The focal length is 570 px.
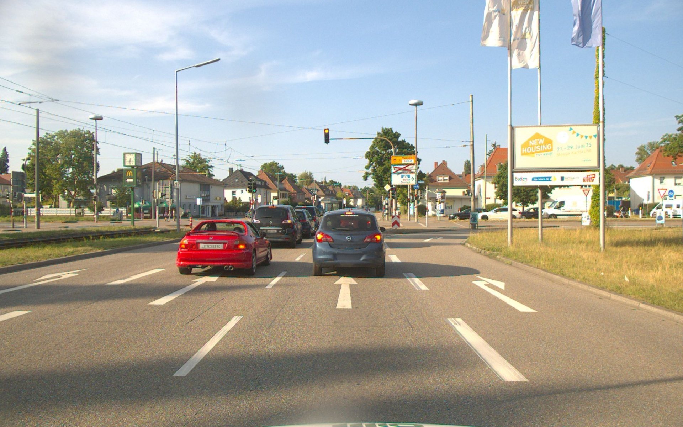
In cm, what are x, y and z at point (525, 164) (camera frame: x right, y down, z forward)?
(656, -159, 2117)

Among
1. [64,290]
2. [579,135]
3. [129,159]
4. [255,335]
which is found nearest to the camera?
[255,335]

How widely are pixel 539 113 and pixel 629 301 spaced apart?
1522 centimetres

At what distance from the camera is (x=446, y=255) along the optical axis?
63.8 feet

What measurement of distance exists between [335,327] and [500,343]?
2.08m

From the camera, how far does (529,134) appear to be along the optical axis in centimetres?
2115

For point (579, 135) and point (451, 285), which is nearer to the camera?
point (451, 285)

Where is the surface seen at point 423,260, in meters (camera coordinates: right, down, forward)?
(2.32, 1.46, 17.50)

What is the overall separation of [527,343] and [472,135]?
39117mm

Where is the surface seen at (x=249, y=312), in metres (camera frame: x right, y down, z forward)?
(-1.43, 1.43, 8.43)

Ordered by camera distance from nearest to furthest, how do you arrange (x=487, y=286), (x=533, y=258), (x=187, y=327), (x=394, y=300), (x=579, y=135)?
(x=187, y=327)
(x=394, y=300)
(x=487, y=286)
(x=533, y=258)
(x=579, y=135)

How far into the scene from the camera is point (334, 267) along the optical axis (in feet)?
42.6

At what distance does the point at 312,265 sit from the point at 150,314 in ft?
24.8

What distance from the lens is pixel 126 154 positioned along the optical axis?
143 ft

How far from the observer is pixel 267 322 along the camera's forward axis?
7748 millimetres

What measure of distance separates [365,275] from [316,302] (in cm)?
385

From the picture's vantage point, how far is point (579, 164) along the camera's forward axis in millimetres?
20912

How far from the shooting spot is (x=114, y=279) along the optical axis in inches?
468

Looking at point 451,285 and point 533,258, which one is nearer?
point 451,285

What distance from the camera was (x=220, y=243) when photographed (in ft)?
41.2

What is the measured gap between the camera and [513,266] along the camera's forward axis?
16108 mm

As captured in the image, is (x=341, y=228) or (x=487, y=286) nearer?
(x=487, y=286)

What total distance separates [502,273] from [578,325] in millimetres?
6530
